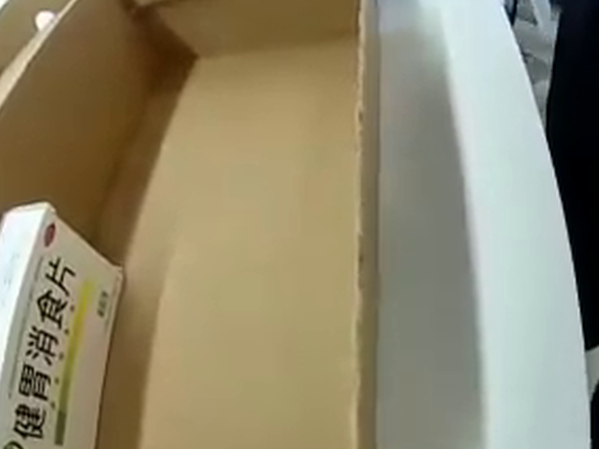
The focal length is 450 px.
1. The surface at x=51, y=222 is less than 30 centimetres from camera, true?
yes
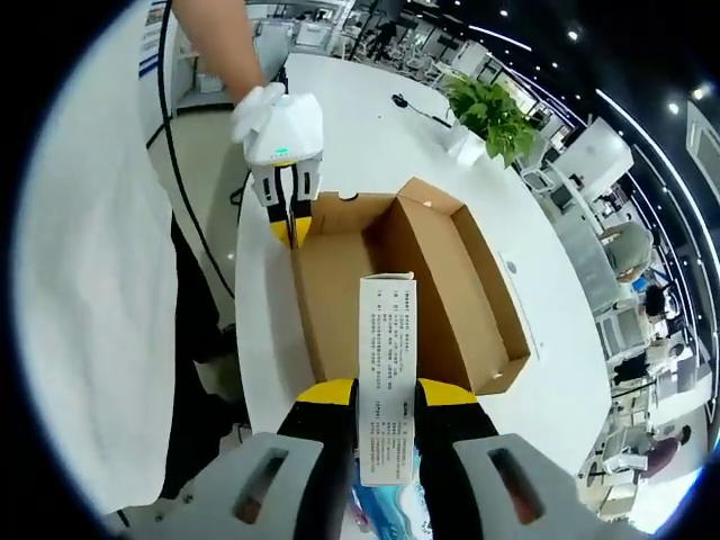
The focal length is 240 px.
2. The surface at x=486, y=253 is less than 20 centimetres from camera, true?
no
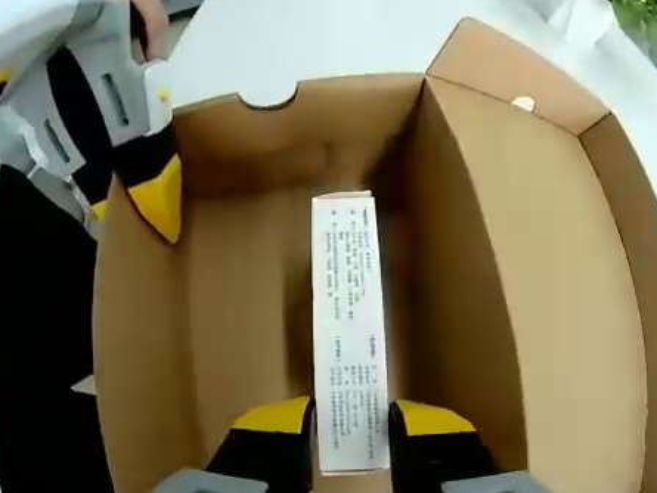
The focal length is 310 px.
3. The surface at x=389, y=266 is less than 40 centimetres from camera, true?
yes
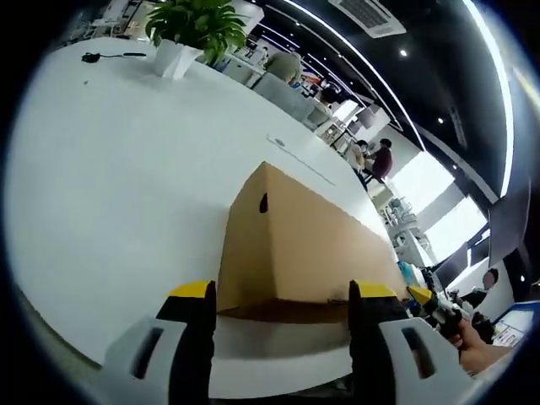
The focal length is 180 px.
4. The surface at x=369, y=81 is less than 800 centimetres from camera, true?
yes
